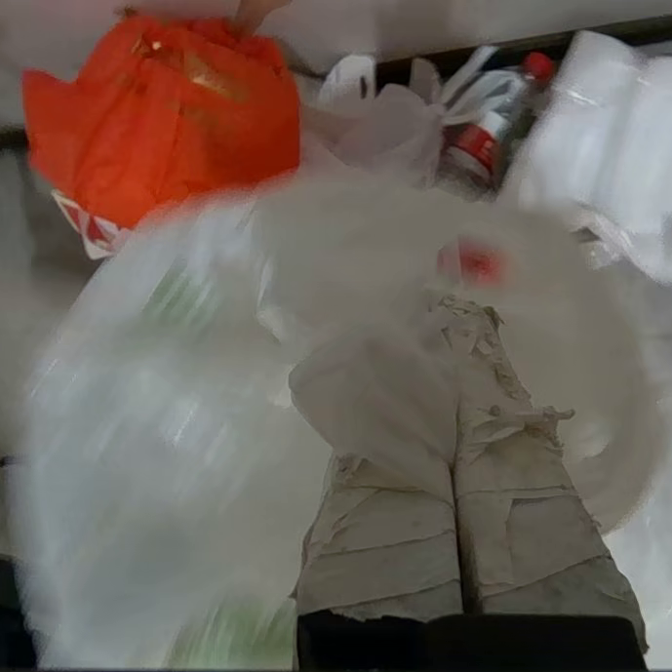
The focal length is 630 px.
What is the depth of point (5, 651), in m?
0.652
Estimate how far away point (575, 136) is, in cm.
67.8
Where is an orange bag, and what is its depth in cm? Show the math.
Position in the image: (168, 128)
Edges: (30, 156), (286, 66)
Size in pixels = √((286 − 30)² + (156 − 66)²) = 271 px
Real size ≈ 24.4 cm
Depth = focal length × real size ÷ size in pixels = 630 × 24.4 ÷ 271 = 56.7 cm
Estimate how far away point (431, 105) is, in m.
0.742
